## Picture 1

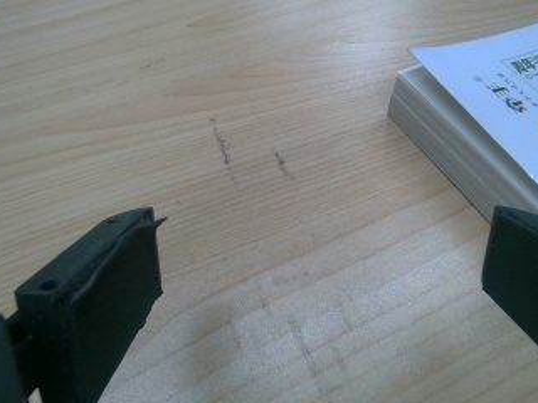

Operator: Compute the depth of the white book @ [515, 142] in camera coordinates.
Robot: roughly 4.7 inches
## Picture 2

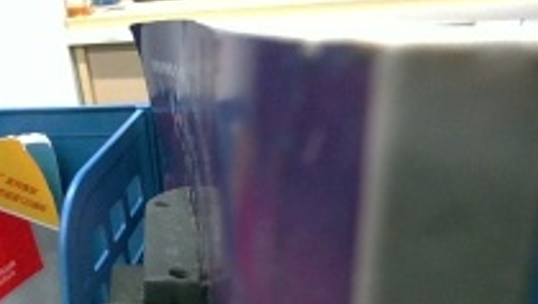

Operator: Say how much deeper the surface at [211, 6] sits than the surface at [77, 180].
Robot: roughly 49.0 inches
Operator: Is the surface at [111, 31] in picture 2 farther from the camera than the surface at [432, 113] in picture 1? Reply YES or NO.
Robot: YES
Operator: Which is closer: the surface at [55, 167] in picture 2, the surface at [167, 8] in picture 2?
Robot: the surface at [55, 167] in picture 2
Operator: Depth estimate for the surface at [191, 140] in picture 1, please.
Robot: roughly 6.5 inches
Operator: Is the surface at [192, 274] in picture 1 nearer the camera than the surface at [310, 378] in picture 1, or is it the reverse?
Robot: the surface at [310, 378] in picture 1
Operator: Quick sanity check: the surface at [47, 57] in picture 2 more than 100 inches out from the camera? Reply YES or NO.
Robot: NO
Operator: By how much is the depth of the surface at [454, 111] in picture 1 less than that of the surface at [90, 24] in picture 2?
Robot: 48.1 inches
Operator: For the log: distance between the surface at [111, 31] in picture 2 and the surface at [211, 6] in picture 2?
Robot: roughly 10.0 inches
